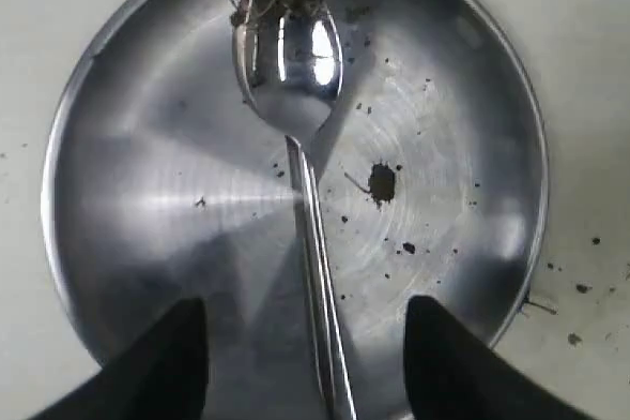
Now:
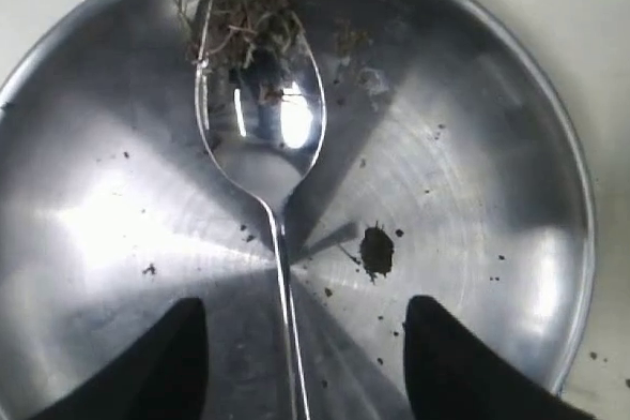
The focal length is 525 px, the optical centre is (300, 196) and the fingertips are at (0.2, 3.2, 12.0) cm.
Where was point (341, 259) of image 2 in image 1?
[354, 190]
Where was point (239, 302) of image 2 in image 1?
[273, 230]
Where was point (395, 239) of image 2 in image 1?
[395, 173]
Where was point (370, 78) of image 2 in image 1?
[373, 41]
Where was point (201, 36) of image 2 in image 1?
[247, 4]
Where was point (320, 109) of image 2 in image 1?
[338, 66]
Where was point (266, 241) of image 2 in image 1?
[294, 176]
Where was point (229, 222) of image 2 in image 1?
[264, 159]
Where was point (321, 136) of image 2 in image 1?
[339, 88]
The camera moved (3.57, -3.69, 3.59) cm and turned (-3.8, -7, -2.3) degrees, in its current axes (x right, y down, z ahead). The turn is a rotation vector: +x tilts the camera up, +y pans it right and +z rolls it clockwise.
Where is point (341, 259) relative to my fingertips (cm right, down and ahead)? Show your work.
Same point in image 1: (354, 190)
Lens distortion: small
With the camera's turn undone = (354, 190) rotated by (3.8, 7, 2.3) degrees = (421, 158)
Disparity in y = 158 - 259 = -101 px
Pixels from centre = 158 - 196 = -38 px
Depth = (focal length * move down - pixels from centre * move ahead) / disparity = (525 * (-3.69) - (-38) * 3.59) / (-101) = (-1937.25 - (-136.42)) / (-101) = -1800.83 / (-101) = 17.8 cm
Right of the camera = (x - centre x) * depth / focal length = (341 - 300) * 17.8 / 525 = 1.4 cm
Down from the camera = (y - centre y) * depth / focal length = (259 - 196) * 17.8 / 525 = 2.1 cm
Offset = (right, down, depth) - fingertips = (1.4, 2.1, 17.8) - (0.2, 3.2, 12.0) = (1.2, -1.1, 5.8) cm
Between the fingers? no
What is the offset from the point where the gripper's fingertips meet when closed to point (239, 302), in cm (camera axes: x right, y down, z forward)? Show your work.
Same point in image 1: (273, 230)
Lens distortion: small
With the camera's turn undone = (273, 230) rotated by (3.8, 7, 2.3) degrees = (337, 195)
Disparity in y = 195 - 302 = -107 px
Pixels from centre = 195 - 196 = -1 px
Depth = (focal length * move down - pixels from centre * move ahead) / disparity = (525 * (-3.69) - (-1) * 3.59) / (-107) = (-1937.25 - (-3.59)) / (-107) = -1933.66 / (-107) = 18.1 cm
Right of the camera = (x - centre x) * depth / focal length = (239 - 300) * 18.1 / 525 = -2.1 cm
Down from the camera = (y - centre y) * depth / focal length = (302 - 196) * 18.1 / 525 = 3.7 cm
Offset = (right, down, depth) - fingertips = (-2.1, 3.7, 18.1) - (0.2, 3.2, 12.0) = (-2.3, 0.5, 6.1) cm
Between the fingers? no
